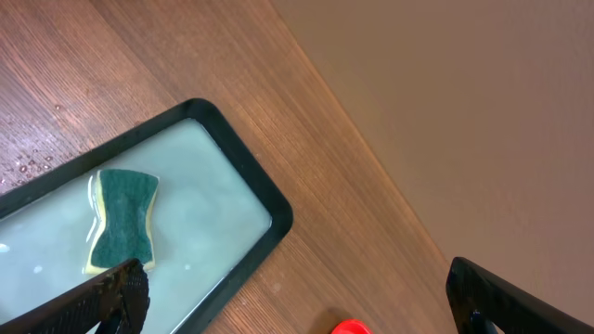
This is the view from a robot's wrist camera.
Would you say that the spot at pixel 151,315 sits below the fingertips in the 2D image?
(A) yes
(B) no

A

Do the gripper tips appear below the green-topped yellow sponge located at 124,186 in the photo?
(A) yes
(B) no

A

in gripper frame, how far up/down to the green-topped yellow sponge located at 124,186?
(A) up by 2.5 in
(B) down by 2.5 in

B

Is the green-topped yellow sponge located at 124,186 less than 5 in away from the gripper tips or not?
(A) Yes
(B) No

B

